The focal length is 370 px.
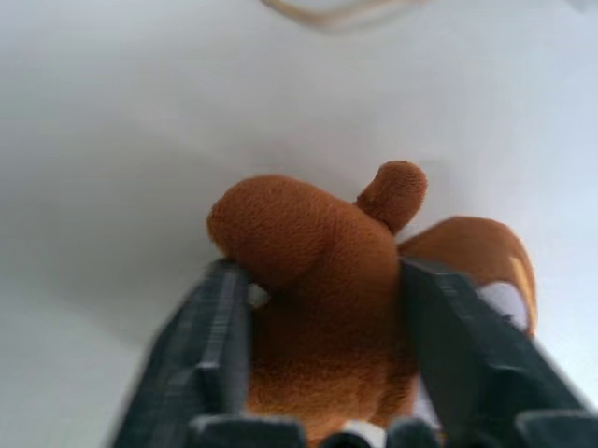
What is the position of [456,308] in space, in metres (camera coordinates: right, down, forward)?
(0.031, 0.016, 0.070)

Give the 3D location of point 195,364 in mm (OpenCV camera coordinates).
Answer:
(-16, 23, 60)

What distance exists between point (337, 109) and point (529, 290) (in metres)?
0.084

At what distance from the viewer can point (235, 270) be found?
0.085 meters

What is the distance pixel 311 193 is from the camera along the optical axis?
0.303 ft

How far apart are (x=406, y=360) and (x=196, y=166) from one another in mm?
79

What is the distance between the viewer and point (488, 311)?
6.9cm

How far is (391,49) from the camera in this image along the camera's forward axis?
14.5cm

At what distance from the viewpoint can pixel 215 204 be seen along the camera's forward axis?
9.0cm

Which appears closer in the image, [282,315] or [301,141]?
[282,315]

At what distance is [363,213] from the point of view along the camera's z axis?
3.92 inches

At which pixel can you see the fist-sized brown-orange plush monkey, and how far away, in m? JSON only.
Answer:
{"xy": [327, 309], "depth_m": 0.087}

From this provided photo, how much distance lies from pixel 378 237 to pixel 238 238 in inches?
1.39

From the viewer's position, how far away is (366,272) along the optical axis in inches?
3.48

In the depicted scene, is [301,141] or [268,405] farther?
[301,141]

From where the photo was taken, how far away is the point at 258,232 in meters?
0.085

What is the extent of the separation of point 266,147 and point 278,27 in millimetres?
47

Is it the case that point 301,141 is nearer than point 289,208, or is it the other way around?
point 289,208
